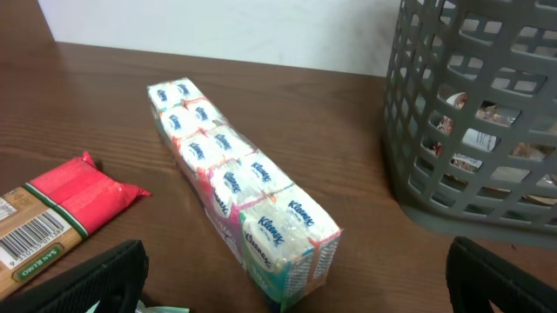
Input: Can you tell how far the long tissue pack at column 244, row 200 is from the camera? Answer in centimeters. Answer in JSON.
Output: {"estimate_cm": 20.5}
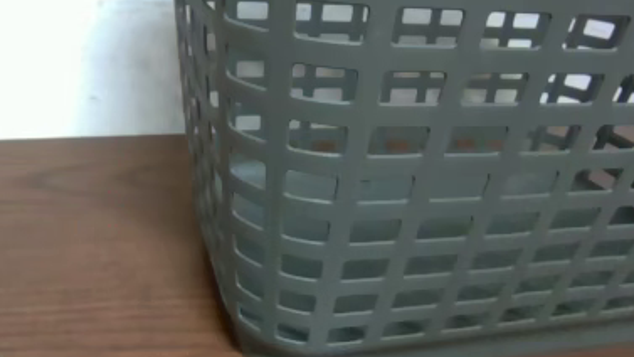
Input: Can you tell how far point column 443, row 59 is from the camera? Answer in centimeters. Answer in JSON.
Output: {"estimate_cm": 20.2}
